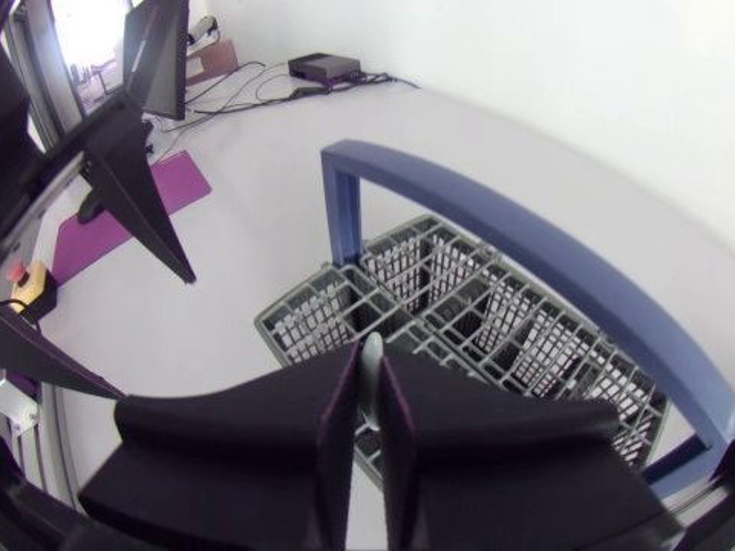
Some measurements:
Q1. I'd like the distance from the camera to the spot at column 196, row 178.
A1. 22.2 in

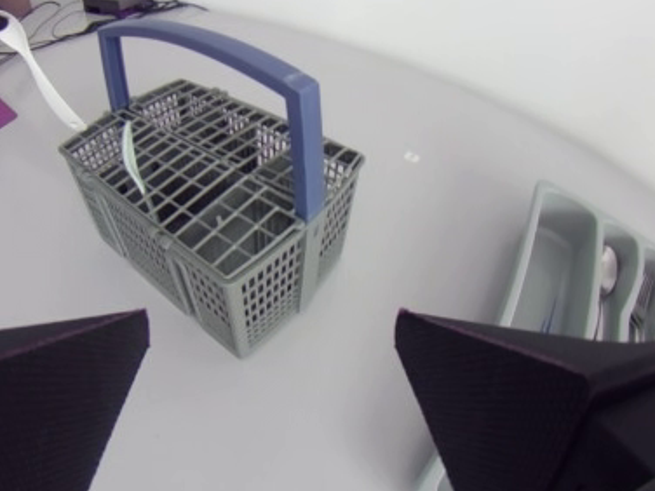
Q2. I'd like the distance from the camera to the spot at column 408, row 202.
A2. 17.2 in

